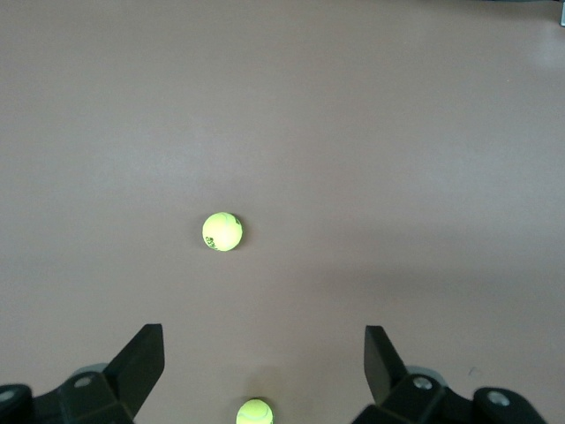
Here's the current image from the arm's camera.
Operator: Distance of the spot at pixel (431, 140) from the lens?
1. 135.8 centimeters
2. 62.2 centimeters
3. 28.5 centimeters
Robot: 2
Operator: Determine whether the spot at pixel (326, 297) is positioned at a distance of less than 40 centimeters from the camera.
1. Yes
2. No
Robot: 2
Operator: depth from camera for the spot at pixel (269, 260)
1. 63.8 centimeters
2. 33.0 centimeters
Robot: 1
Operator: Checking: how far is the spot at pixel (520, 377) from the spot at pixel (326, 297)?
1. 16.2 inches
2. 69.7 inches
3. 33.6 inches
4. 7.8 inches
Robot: 1
